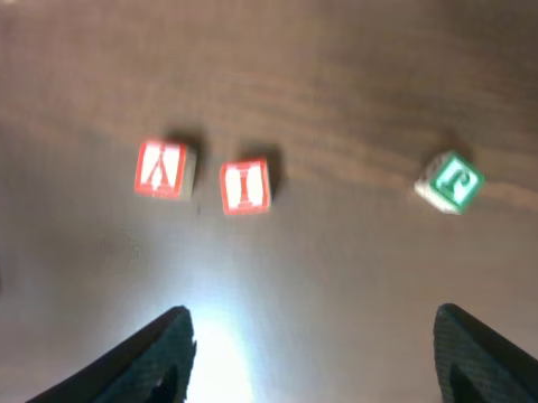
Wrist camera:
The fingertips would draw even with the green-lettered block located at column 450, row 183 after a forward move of 6.4 inches.
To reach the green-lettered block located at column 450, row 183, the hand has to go right.
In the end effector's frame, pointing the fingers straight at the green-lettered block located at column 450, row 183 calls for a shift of 3.8 inches right and 0.9 inches down.
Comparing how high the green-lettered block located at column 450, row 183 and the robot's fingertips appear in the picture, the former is higher.
